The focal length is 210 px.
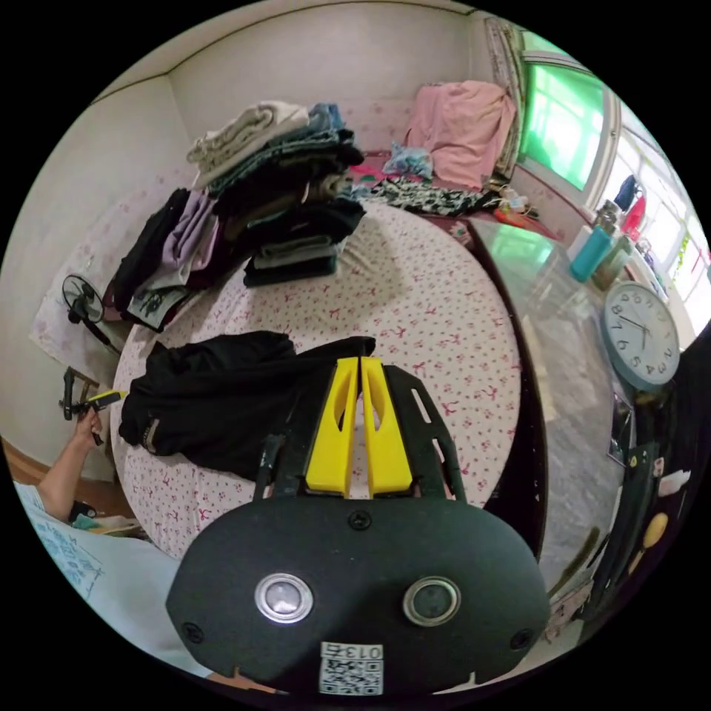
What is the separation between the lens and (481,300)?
1.312 ft

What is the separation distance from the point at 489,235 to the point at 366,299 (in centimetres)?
44.5

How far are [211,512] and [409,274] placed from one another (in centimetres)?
64.2

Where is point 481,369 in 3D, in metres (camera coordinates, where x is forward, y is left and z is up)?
(0.334, -0.226, -0.016)

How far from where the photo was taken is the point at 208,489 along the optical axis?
0.912 ft

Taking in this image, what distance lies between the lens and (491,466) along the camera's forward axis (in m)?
0.262

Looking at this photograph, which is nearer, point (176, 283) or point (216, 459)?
point (216, 459)

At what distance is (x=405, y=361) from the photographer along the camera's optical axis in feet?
1.172

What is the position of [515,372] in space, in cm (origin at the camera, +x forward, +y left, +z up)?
(32.2, -30.2, -2.4)

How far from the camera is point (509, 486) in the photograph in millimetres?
256

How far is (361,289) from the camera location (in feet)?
1.448

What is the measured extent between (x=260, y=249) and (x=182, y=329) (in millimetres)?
321

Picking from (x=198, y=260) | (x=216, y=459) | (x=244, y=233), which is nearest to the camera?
(x=216, y=459)

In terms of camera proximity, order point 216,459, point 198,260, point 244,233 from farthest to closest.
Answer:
point 198,260 > point 244,233 > point 216,459

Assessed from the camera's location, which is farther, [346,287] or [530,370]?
[346,287]

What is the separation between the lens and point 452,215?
0.678m

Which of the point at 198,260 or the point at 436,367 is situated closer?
the point at 436,367

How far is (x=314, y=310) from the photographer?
42.7 cm

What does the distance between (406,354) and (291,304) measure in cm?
27.5

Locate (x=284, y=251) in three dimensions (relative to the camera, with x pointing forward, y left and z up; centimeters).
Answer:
(42.2, 16.4, 24.9)

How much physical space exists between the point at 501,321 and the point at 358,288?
324 mm

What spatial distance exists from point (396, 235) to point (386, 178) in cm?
60.6

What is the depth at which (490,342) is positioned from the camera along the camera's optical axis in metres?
0.354
